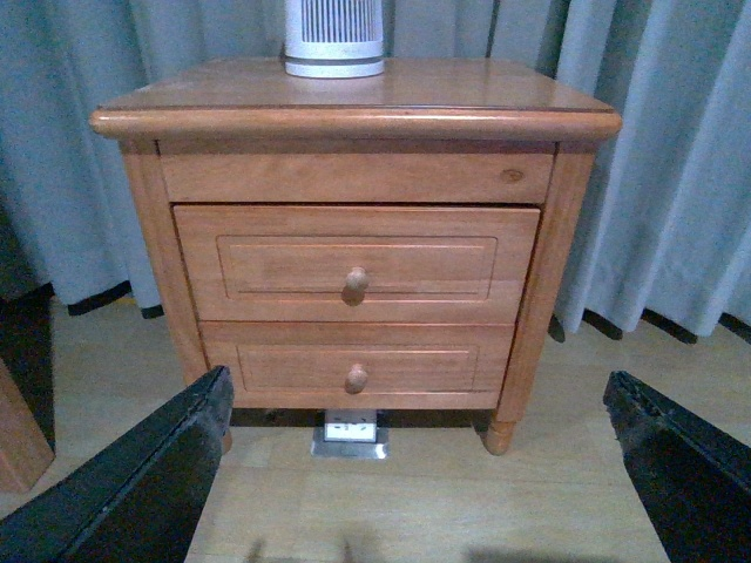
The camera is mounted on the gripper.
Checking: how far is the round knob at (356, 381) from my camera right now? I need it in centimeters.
58
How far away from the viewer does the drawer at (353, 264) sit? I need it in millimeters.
490
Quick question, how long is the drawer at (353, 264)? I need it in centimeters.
36
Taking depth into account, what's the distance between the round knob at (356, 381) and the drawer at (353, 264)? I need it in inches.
6
